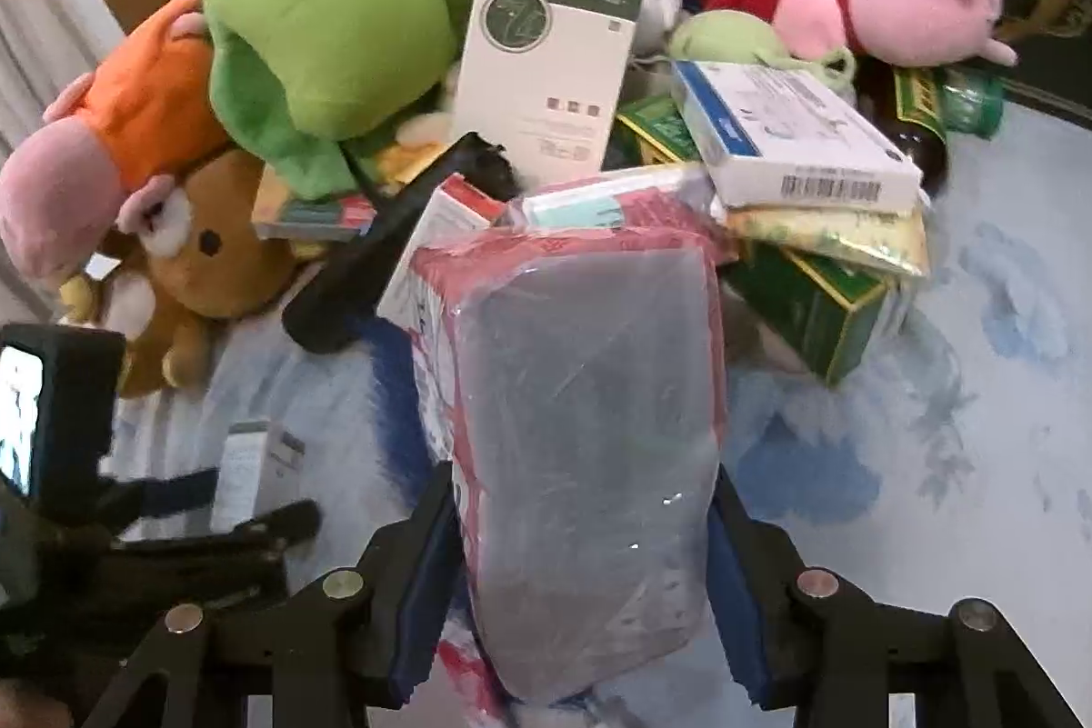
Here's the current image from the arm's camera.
Pulling the green plush to centre it in the picture: is the trailing edge its left or right side?
A. right B. left
B
Asked which side of the green plush the pink tissue pack is on, which answer would be a lie, left or right?
A. right B. left
B
If the photo is revealed on screen with an upward wipe, which of the pink tissue pack or the green plush shows up first?
A. the pink tissue pack B. the green plush
A
Would a camera move just long enough to touch the green plush be too short to touch the pink tissue pack?
A. yes B. no
B
Picture a shutter sliding down over the image from the top. Which gets covered first: the pink tissue pack or the green plush?
A. the green plush B. the pink tissue pack
A
